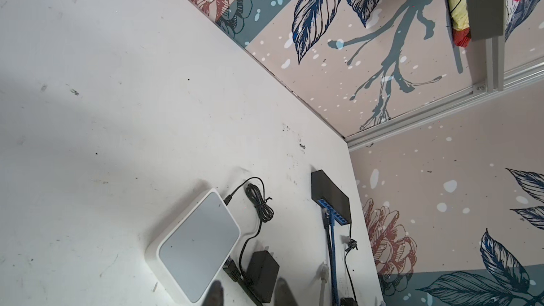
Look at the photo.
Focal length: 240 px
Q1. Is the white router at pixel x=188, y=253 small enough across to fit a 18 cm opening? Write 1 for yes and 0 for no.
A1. 1

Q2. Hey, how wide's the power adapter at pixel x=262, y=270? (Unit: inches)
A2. 1.7 in wide.

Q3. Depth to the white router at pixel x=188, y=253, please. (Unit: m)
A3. Close to 0.247 m.

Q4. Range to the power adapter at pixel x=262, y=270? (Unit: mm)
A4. That's 315 mm.

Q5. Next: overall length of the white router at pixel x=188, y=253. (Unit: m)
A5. I'd guess 0.104 m.

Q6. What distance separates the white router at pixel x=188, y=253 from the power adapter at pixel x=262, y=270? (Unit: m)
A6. About 0.115 m apart.

